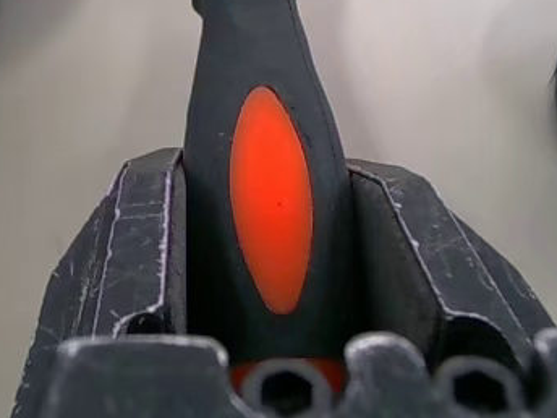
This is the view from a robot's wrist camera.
Input: If I'm looking through this camera, how far away is the black-and-orange-handled screwdriver at pixel (264,119)? Report lengths in centimetres. Return JSON.
Output: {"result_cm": 8.6}
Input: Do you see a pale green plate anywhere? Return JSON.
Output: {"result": false}
Input: Tell me the distance from the viewpoint to the surface at (222,162). Report lengths in centimetres. Return JSON.
Output: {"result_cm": 8.3}
